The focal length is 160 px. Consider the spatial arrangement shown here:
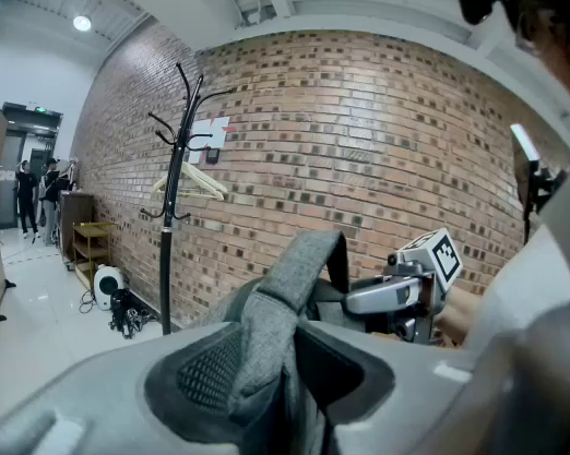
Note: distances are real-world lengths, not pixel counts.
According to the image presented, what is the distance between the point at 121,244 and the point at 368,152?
218.8 cm

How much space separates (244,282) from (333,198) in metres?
0.665

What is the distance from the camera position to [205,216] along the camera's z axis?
95.0 cm

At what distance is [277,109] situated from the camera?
0.837 m

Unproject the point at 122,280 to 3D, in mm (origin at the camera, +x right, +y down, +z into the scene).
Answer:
(-1571, 485, 1114)

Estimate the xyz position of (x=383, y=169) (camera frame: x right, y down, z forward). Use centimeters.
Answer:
(47.1, -28.2, 72.5)

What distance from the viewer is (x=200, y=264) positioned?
96.9 cm

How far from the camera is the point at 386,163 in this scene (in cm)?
72.1

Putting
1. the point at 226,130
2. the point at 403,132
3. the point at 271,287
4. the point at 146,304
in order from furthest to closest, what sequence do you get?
the point at 146,304 > the point at 226,130 > the point at 403,132 > the point at 271,287

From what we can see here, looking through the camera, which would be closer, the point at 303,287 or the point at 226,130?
the point at 303,287

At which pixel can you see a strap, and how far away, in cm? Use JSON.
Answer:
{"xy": [285, 295], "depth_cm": 9.6}

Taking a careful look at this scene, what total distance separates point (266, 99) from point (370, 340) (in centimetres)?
113.3

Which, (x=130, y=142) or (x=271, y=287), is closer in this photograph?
(x=271, y=287)

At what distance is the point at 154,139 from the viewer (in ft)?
3.545

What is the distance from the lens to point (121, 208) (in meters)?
1.213

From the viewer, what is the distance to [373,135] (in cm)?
72.9

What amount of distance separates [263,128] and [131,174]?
4.429 ft

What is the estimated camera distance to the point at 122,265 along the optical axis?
4.060 feet
